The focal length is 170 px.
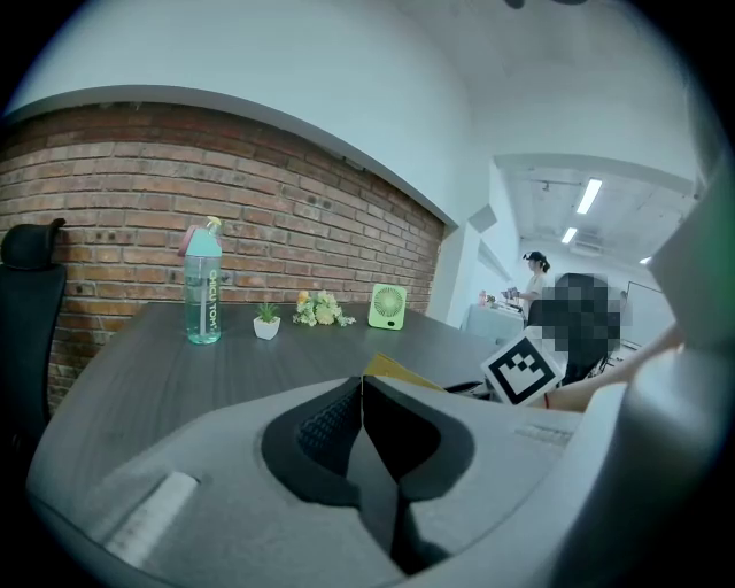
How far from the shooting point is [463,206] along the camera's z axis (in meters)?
1.23

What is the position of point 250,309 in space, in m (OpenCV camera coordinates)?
(-0.405, 0.063, 0.552)

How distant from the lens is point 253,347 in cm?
34.9

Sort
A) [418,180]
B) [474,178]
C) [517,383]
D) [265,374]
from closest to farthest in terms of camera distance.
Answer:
[517,383], [265,374], [418,180], [474,178]

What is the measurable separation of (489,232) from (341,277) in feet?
6.58

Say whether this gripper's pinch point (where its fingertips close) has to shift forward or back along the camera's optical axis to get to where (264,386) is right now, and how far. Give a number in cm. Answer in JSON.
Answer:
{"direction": "forward", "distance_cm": 14.2}

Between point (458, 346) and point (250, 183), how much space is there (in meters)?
0.96

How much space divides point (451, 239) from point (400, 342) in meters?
1.17

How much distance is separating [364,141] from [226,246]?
67.1cm

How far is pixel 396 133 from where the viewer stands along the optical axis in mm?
668

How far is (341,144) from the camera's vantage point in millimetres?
553

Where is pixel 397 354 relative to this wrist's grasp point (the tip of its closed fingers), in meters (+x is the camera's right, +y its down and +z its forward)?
(0.084, 0.121, 0.351)

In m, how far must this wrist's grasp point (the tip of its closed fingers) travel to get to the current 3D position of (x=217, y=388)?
0.28

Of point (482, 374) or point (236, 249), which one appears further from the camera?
point (236, 249)

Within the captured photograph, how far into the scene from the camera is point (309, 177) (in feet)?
2.05

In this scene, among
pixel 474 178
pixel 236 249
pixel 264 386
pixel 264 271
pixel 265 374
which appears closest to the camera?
pixel 264 386

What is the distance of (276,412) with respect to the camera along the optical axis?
0.06m

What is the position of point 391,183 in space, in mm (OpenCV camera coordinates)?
(140, -580, 831)

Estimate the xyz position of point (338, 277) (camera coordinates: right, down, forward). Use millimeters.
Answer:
(-129, -71, 837)

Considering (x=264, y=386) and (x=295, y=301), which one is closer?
(x=264, y=386)

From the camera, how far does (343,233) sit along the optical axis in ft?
2.61

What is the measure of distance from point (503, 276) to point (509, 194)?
1.89m

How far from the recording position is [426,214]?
117.9cm

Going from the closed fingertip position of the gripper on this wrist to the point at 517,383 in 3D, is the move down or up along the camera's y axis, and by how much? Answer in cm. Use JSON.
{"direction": "down", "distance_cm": 3.6}

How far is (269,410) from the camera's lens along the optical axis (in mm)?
63

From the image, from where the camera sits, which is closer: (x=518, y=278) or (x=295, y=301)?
(x=295, y=301)

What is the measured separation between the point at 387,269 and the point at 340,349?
709mm
